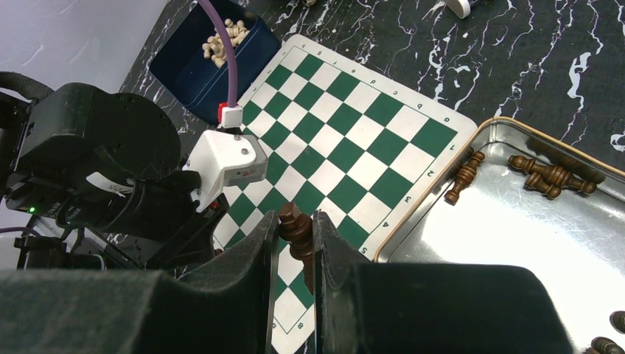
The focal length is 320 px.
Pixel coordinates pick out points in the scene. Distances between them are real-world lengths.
Euclidean the spot at (214, 141)–the spot at (59, 175): 0.102 metres
camera-to-spot at (104, 226) distance: 0.238 metres
3D distance between the spot at (465, 29) and the spot at (104, 226): 0.431 metres
the spot at (373, 171) z-depth: 0.377 metres
nearer item, the spot at (595, 85) vs the spot at (214, 141): The spot at (214, 141)
Distance (the spot at (595, 85), the spot at (239, 162)): 0.344 metres
less depth (the spot at (465, 29) vs the spot at (59, 175)): The spot at (59, 175)
the spot at (239, 162) camera range: 0.253 metres
